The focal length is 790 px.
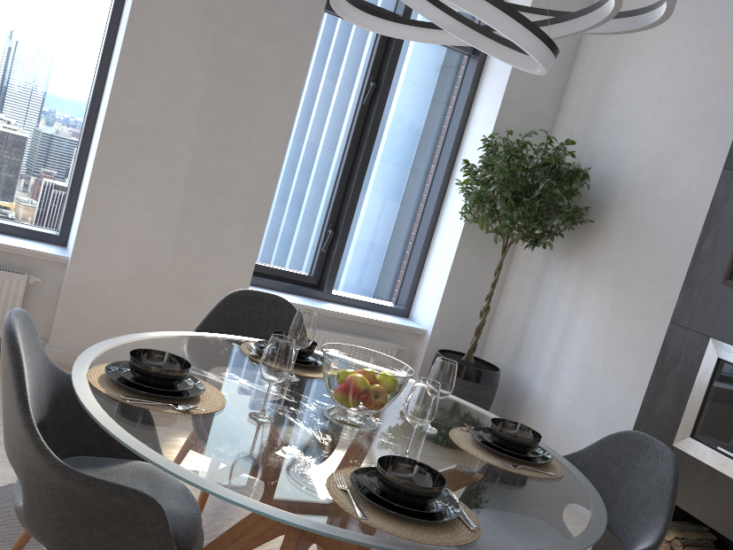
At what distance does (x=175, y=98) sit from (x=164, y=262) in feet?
2.95

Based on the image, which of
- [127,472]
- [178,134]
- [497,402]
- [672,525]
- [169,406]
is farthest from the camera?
[497,402]

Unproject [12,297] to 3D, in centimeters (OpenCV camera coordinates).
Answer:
(-187, 12, 416)

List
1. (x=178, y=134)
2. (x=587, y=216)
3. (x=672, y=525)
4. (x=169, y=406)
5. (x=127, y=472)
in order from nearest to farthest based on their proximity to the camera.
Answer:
(x=169, y=406) < (x=127, y=472) < (x=672, y=525) < (x=178, y=134) < (x=587, y=216)

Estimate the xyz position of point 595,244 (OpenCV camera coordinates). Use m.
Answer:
(1.36, -0.18, 4.65)

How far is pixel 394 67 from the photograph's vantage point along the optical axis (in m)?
5.06

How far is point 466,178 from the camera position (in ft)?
17.1

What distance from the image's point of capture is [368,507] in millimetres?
1664

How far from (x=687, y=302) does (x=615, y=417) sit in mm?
929

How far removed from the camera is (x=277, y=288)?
5069mm

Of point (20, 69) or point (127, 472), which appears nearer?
point (127, 472)

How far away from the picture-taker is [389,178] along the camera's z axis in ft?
17.6

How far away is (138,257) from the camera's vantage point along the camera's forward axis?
14.2 feet

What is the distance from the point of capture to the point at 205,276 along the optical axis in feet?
14.8

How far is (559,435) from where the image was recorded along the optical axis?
4.59 m

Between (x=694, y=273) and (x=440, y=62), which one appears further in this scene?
(x=440, y=62)

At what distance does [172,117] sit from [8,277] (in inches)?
47.5

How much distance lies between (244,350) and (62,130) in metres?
2.48

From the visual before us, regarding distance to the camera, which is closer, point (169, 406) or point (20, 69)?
point (169, 406)

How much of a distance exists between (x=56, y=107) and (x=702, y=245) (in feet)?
11.4

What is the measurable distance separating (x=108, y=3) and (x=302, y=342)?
2906mm

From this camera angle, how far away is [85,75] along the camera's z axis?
4.45 m

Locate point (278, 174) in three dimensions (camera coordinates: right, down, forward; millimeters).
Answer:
(-509, -578, 4552)
